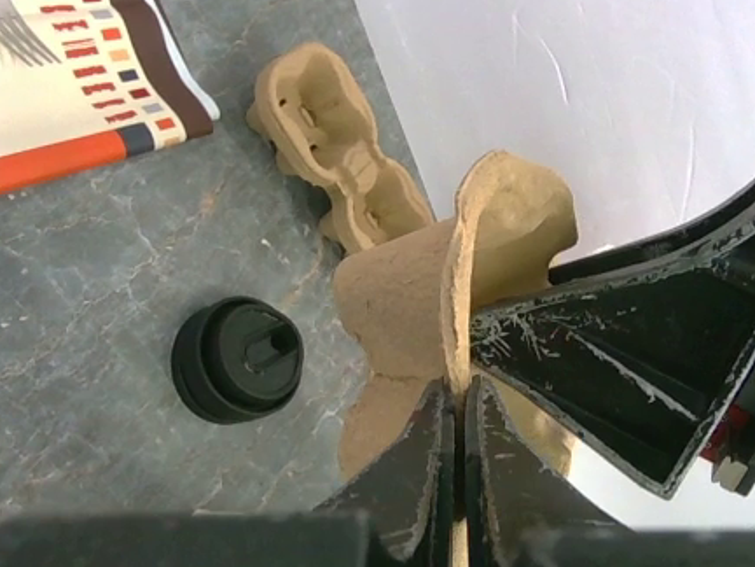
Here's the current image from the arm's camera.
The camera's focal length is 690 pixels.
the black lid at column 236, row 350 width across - 89 mm.
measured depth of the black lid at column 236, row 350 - 472 mm.
